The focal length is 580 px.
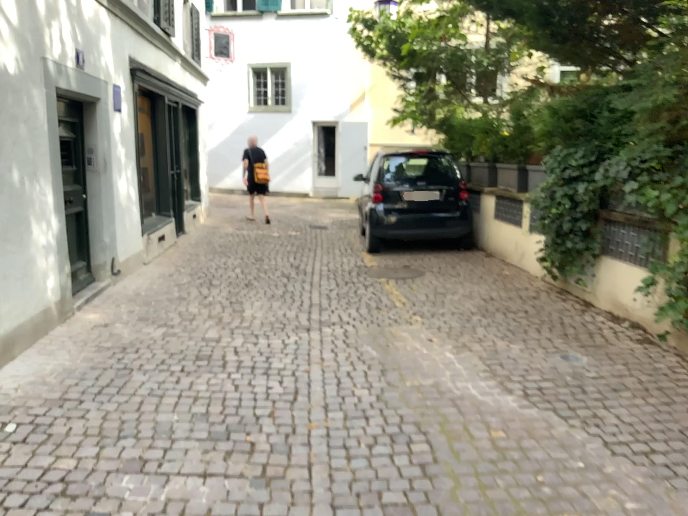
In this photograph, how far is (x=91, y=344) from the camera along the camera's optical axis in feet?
13.9

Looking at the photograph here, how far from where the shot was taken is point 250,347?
435 cm

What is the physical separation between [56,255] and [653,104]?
4.65 meters

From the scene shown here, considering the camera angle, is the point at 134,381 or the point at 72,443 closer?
the point at 72,443

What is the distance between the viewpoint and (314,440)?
294cm

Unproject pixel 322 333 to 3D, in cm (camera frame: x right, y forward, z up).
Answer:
(-13, 472, -61)

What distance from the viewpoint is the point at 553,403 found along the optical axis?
3.33 metres

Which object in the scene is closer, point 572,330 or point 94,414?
point 94,414

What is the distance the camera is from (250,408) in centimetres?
328

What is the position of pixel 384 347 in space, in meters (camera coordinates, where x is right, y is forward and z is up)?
(0.35, 4.38, -0.67)

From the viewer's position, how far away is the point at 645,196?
421 centimetres

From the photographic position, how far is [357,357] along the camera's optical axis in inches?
164

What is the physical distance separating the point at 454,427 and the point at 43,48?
4059 millimetres

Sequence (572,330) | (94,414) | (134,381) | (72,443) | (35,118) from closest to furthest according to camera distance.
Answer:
1. (72,443)
2. (94,414)
3. (134,381)
4. (35,118)
5. (572,330)

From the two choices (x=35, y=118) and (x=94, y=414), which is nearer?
(x=94, y=414)

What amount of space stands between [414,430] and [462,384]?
0.71 m

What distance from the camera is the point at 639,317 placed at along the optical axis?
16.1 ft

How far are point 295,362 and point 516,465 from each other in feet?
5.84

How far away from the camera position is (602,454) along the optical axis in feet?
9.12

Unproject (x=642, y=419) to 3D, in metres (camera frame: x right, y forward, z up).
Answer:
(1.65, 3.13, -0.87)

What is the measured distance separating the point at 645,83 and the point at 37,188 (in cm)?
457

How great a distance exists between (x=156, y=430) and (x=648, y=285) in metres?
3.77

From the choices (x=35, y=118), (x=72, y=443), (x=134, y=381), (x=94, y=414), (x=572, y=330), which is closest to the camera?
(x=72, y=443)
